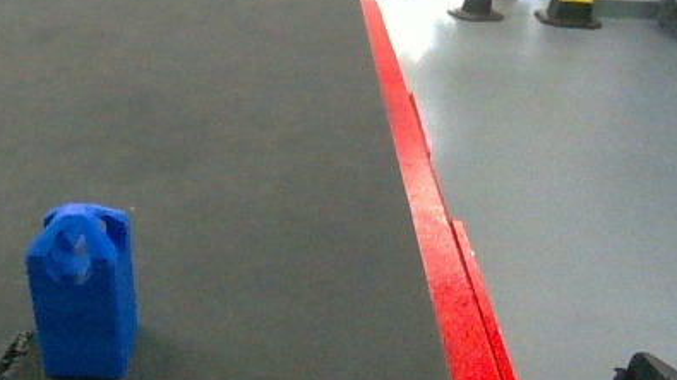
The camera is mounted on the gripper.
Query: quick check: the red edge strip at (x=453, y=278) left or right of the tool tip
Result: Right.
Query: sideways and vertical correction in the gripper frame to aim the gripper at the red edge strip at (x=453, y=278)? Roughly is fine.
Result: Right: 5 in / down: 9 in.
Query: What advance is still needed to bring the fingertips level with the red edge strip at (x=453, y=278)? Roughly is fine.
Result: Roughly 12 in.
